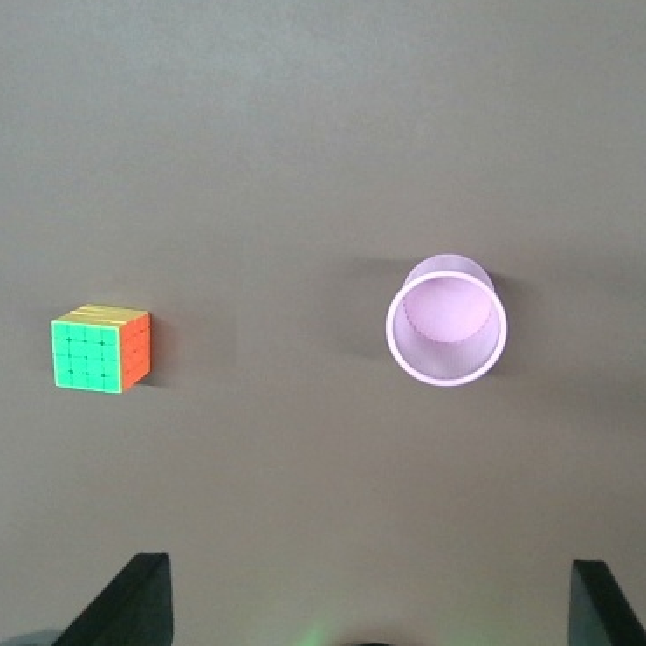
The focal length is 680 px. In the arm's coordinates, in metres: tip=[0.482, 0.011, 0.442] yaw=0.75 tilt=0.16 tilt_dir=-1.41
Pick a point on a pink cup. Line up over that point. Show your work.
Pink cup: at (444, 322)
Where the gripper would land: (445, 306)
Offset right in the picture ≈ -0.002 m
Offset up in the picture ≈ -0.014 m
Picture right, in the arm's axes = (cos(yaw), sin(yaw)) = (cos(0.75), sin(0.75)) = (0.732, 0.682)
Picture up, in the arm's axes = (-sin(yaw), cos(yaw)) = (-0.682, 0.732)
Move = offset right · picture right + offset up · picture up = -0.002 · (0.732, 0.682) + (-0.014) · (-0.682, 0.732) = (0.008, -0.012) m
Goal = tip + move = (0.482, 0.011) + (0.008, -0.012) = (0.490, -0.001) m
Distance to move = √(0.008² + (-0.012)²) = 0.014 m
Lined up already (within 0.02 m)? 0.014 < 0.02, so yes
